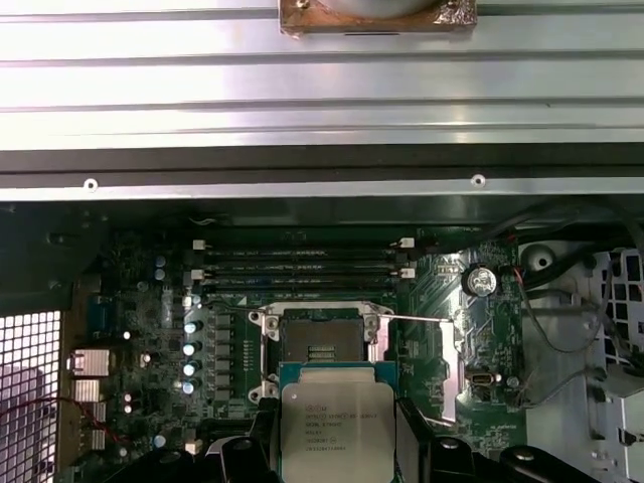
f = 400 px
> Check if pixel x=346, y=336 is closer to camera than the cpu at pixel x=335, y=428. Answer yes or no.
no
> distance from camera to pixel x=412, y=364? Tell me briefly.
Its depth is about 11.0in.
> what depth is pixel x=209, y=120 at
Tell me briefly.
Its depth is about 12.6in.
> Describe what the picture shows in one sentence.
A black gripper holds a processor over a green motherboard inside an open metal computer case, near an open socket with memory slots behind it.
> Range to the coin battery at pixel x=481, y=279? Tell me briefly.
About 11.0in.
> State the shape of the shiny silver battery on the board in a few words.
Round, like a coin
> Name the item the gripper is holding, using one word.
CPU
